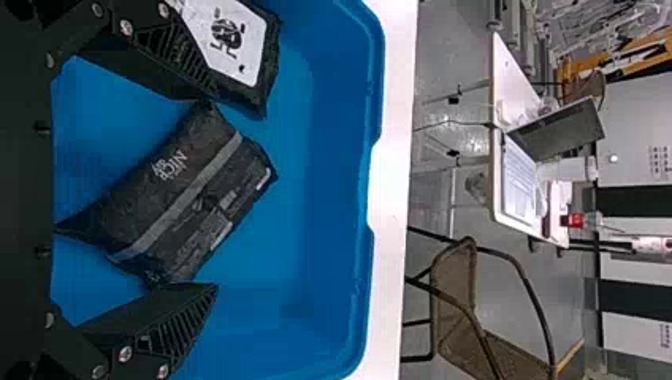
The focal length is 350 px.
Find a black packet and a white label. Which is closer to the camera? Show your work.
Black packet: at (176, 206), depth ≈ 21.6 cm
White label: at (227, 27), depth ≈ 25.1 cm
Comparison: 21.6 < 25.1
Answer: black packet
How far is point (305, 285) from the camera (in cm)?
32.3
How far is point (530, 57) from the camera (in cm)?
405.3
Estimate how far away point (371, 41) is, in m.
0.330
